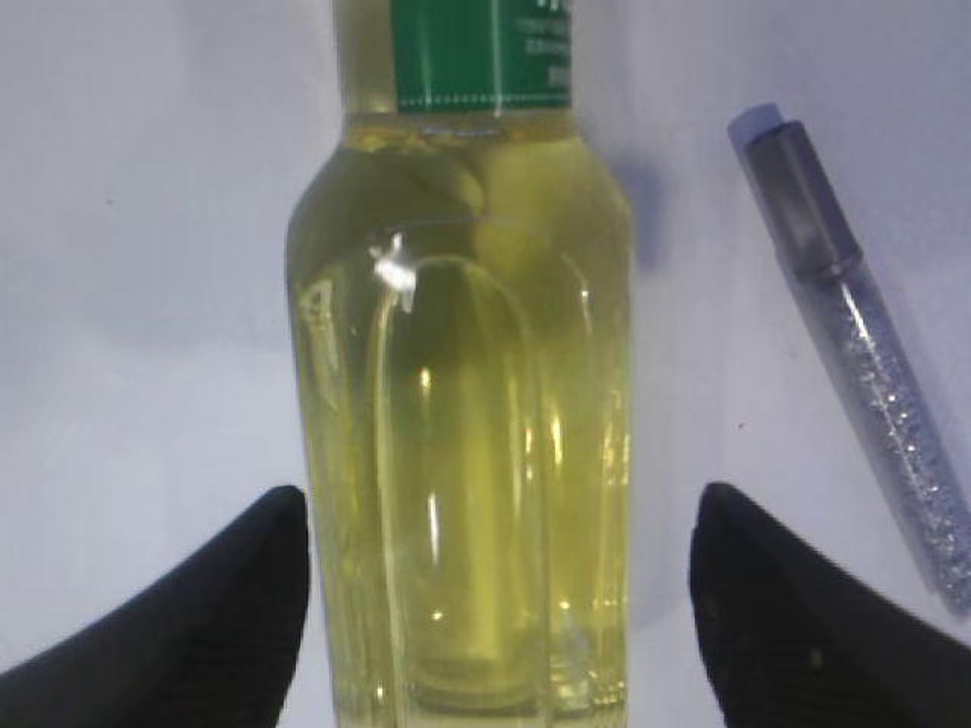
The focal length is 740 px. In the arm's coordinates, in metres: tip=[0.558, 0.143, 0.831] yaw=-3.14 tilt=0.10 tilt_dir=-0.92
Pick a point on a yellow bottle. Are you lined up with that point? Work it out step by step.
Yellow bottle: pixel (463, 457)
Spot straight below the gripper: (512, 394)
Error right in the picture ≈ -0.007 m
Error up in the picture ≈ 0.009 m (measured parallel to the ground, though from here the point appears below the landing spot)
Picture right, in the arm's axes = (cos(yaw), sin(yaw)) = (cos(-3.14), sin(-3.14)) = (-1.000, -0.002)
Picture up, in the arm's axes = (-sin(yaw), cos(yaw)) = (0.002, -1.000)
Move = error right * picture right + error up * picture up = -0.007 * (-1.000, -0.002) + 0.009 * (0.002, -1.000) = (0.007, -0.009) m
Goal = tip + move = (0.558, 0.143) + (0.007, -0.009) = (0.565, 0.134) m
Length of the move = sqrt(0.007^2 + (-0.009)^2) = 0.011 m
Lined up (within 0.02 m)? 0.011 < 0.02, so yes
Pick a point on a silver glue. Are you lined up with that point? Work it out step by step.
Silver glue: pixel (873, 357)
Spot straight below the gripper: (512, 394)
Error right in the picture ≈ 0.079 m
Error up in the picture ≈ 0.014 m
Picture right, in the arm's axes = (cos(yaw), sin(yaw)) = (cos(-3.14), sin(-3.14)) = (-1.000, -0.002)
Picture up, in the arm's axes = (-sin(yaw), cos(yaw)) = (0.002, -1.000)
Move = error right * picture right + error up * picture up = 0.079 * (-1.000, -0.002) + 0.014 * (0.002, -1.000) = (-0.079, -0.014) m
Goal = tip + move = (0.558, 0.143) + (-0.079, -0.014) = (0.479, 0.129) m
Length of the move = sqrt((-0.079)^2 + (-0.014)^2) = 0.080 m
Lined up (within 0.02 m)? 0.080 >= 0.02, so no
